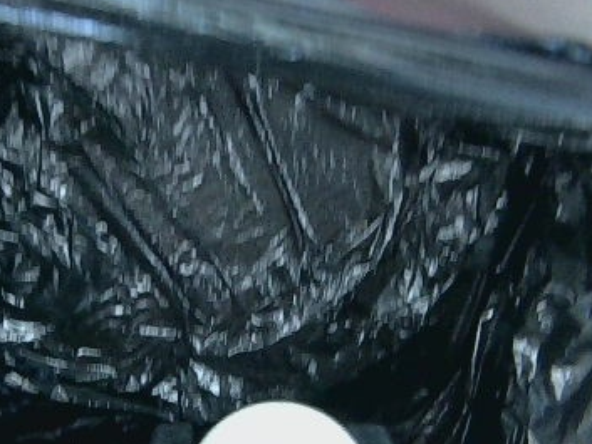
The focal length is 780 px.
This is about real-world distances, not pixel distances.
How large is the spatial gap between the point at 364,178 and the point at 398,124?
2.8 cm

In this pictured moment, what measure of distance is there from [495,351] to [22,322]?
23.4 cm

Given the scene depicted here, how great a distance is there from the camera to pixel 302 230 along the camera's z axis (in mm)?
376

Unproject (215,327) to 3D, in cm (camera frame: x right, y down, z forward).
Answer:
(-4.1, 5.4, 39.3)

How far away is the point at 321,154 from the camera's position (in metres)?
0.36

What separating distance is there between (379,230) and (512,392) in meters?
0.10

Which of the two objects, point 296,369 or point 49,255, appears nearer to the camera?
point 49,255

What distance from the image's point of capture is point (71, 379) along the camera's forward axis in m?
0.39

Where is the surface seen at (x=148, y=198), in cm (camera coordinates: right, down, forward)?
(-6.9, -1.1, 36.0)

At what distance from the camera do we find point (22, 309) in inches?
14.73

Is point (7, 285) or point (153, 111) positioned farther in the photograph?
point (7, 285)

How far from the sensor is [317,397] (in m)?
0.41

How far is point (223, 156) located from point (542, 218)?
0.15m

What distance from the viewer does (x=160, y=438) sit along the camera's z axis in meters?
0.14

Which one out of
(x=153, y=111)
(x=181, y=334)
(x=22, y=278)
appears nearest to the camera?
(x=153, y=111)

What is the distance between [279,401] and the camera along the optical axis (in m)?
0.41

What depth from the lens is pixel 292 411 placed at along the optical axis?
0.13 meters

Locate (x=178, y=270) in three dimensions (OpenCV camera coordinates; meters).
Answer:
(-0.058, 0.024, 0.377)

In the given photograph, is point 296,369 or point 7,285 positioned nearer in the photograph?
point 7,285

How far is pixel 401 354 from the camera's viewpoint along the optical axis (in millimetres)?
408

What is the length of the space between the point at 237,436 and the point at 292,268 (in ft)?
0.84

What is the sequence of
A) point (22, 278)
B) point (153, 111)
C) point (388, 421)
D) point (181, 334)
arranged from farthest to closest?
1. point (388, 421)
2. point (181, 334)
3. point (22, 278)
4. point (153, 111)

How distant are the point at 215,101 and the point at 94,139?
57mm
